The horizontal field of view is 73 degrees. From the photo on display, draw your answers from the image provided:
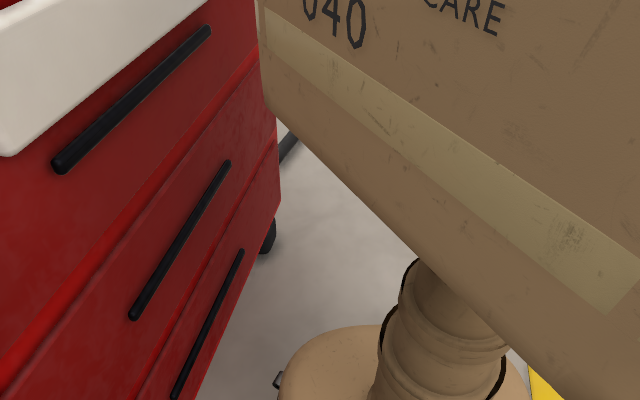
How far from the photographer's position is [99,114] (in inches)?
18.66

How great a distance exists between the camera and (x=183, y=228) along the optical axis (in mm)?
705

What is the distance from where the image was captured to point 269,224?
1.298m

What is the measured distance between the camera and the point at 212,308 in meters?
0.896

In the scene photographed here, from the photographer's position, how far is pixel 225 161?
0.837 meters

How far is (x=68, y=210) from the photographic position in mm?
452

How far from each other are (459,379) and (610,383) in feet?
1.224

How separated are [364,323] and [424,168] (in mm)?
1057

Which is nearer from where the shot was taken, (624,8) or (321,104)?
(624,8)

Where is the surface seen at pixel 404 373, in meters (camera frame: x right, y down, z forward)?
(0.112, 0.231, 0.579)

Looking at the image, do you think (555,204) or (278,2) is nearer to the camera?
(555,204)

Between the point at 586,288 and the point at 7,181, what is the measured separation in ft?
1.406

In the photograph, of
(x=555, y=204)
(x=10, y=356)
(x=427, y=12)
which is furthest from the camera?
(x=10, y=356)

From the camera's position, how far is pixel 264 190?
45.09 inches

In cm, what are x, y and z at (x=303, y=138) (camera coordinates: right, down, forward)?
(-1.4, -5.1, 35.9)

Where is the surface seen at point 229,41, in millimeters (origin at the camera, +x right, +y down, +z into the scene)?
(-161, -283, 776)

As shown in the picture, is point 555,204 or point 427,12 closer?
point 555,204

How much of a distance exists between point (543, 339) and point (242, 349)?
106.0cm

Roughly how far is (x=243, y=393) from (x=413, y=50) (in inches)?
41.42

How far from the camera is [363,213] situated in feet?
5.092

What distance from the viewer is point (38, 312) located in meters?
0.435

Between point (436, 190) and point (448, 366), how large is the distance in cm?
35.2

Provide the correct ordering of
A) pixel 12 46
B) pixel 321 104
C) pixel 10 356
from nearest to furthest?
pixel 321 104 < pixel 12 46 < pixel 10 356
